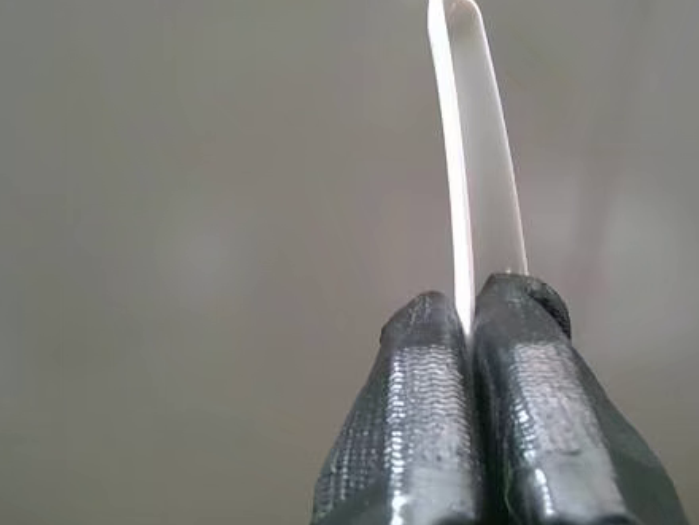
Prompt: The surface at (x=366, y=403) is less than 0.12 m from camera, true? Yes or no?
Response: Yes.

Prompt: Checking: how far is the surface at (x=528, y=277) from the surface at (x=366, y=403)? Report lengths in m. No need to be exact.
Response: Somewhere around 0.04 m.

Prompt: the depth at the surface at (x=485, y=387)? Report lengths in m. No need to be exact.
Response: That's 0.07 m.

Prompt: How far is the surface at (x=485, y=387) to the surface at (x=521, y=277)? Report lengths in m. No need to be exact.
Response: Best guess: 0.03 m.

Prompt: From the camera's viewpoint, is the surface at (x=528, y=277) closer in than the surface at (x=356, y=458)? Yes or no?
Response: No.

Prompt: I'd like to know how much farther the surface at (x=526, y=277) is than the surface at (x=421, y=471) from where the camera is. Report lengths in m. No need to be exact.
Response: By about 0.04 m.

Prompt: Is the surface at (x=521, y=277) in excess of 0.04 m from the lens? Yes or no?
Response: Yes.

